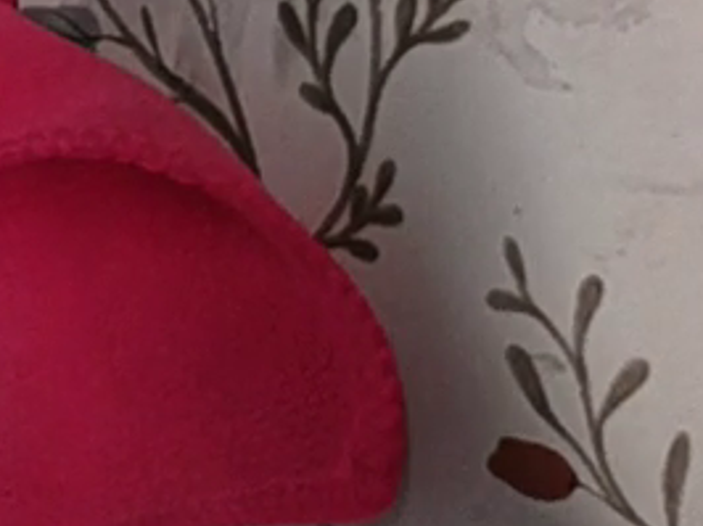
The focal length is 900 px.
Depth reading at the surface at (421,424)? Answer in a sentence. The depth of the surface at (421,424) is 0.115 metres.
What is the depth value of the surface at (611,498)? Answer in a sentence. The camera is separated from the surface at (611,498) by 0.105 metres.
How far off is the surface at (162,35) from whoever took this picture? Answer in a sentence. In this image, the depth of the surface at (162,35) is roughly 0.122 metres.
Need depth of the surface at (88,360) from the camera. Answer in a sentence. From the lens, the surface at (88,360) is about 0.130 metres away.
